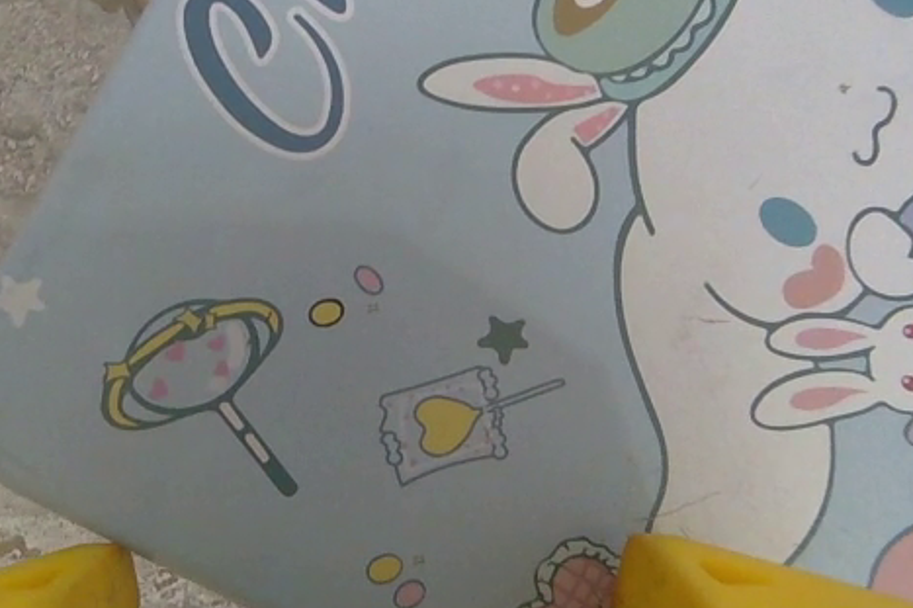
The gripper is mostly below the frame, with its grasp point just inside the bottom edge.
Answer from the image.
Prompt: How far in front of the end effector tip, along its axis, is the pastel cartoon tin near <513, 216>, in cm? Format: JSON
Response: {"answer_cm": 2.4}

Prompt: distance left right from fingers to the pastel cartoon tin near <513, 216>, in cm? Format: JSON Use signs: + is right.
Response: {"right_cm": 1.7}

